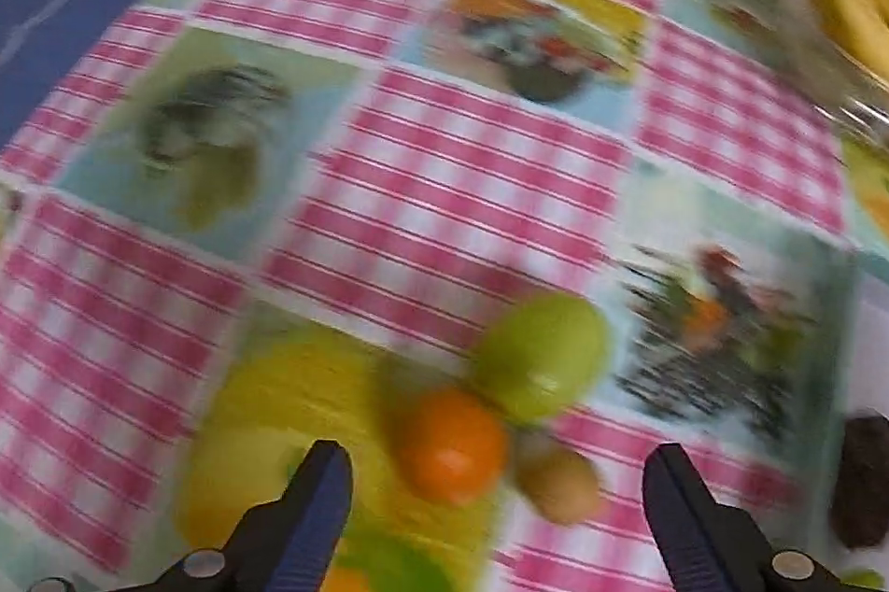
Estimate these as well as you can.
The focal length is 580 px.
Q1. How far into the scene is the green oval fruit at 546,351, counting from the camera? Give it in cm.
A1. Roughly 17.4 centimeters.

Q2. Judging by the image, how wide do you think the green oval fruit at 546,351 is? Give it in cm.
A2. Roughly 4.6 centimeters.

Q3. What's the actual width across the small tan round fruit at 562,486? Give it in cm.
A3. Roughly 2.3 centimeters.

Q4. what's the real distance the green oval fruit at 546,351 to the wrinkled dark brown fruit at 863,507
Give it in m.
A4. Roughly 0.139 meters.

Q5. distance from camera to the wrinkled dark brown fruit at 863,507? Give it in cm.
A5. Roughly 17.4 centimeters.

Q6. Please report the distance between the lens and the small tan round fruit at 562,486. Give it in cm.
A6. Roughly 17.1 centimeters.

